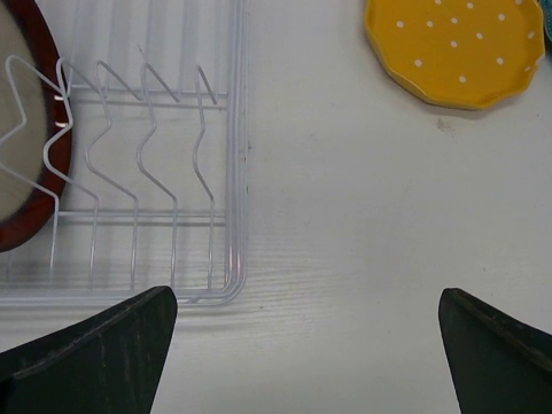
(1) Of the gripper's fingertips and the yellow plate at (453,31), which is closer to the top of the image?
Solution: The yellow plate at (453,31) is nearer the top of the image than the gripper's fingertips.
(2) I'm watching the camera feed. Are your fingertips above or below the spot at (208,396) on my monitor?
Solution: The fingertips appear above the spot at (208,396) in the frame.
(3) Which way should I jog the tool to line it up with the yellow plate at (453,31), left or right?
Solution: The answer is right.
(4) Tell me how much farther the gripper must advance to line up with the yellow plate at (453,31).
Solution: 37.5 centimetres.
